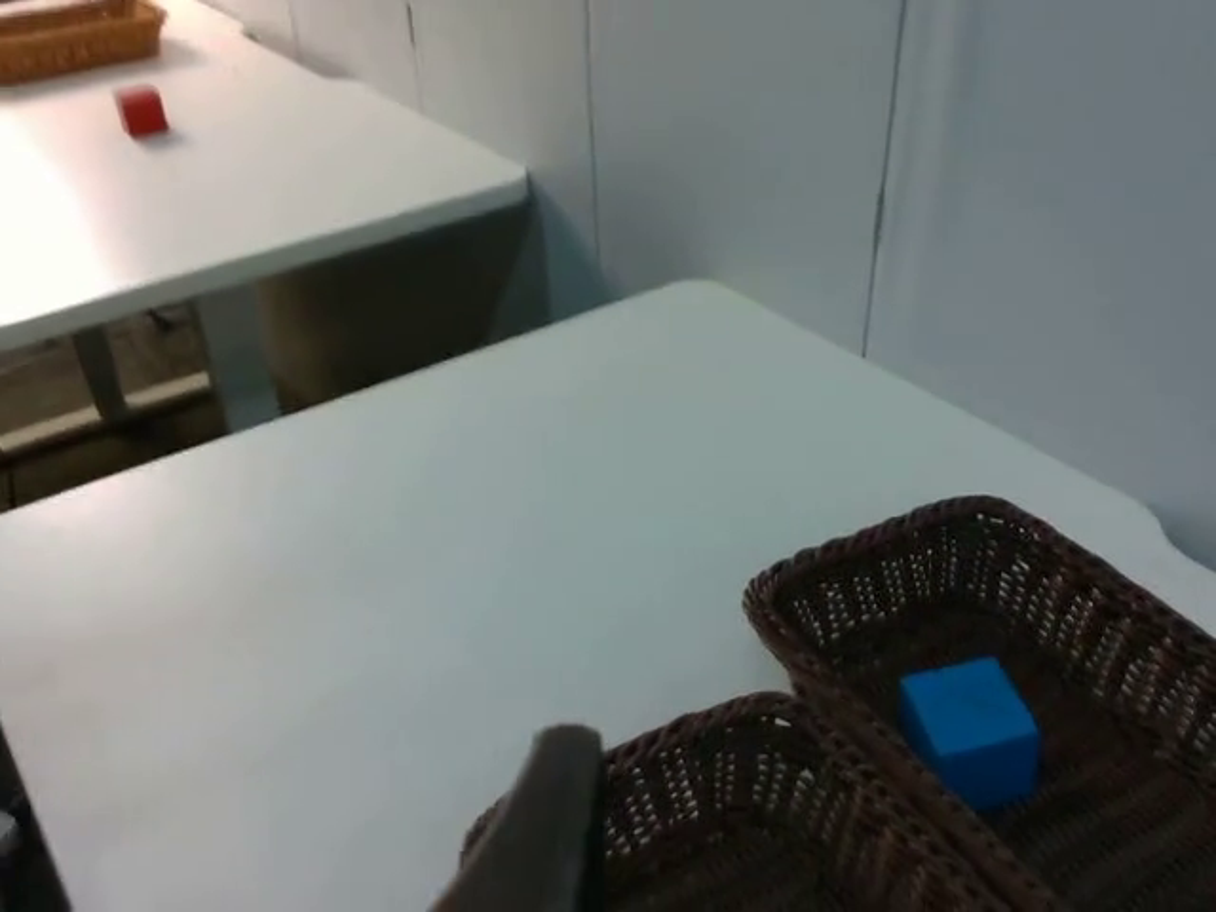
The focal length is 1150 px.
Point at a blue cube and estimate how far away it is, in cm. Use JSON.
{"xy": [964, 721], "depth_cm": 56.0}
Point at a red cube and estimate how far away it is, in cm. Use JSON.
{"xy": [141, 105], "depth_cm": 139.8}
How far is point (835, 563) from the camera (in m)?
0.657
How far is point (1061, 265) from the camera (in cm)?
79.0
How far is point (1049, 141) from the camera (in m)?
0.759
